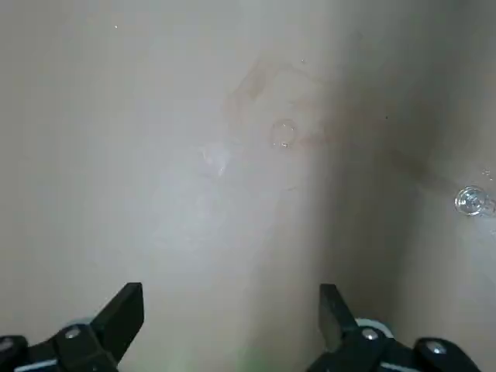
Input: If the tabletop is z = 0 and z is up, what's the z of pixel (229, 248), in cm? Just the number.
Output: 0.0
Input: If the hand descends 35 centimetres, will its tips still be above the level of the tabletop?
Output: Yes.
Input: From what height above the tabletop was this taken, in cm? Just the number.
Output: 59.9
